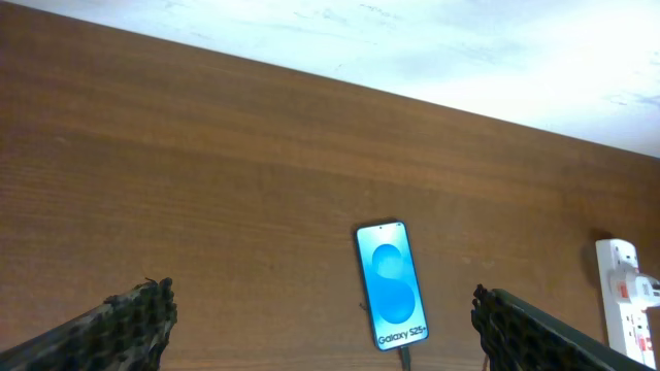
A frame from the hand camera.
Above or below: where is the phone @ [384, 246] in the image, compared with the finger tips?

above

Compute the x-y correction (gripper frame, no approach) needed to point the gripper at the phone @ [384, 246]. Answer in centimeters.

right by 7.2 cm and down by 20.2 cm

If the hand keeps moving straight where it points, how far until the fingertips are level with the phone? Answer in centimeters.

roughly 30.2 cm

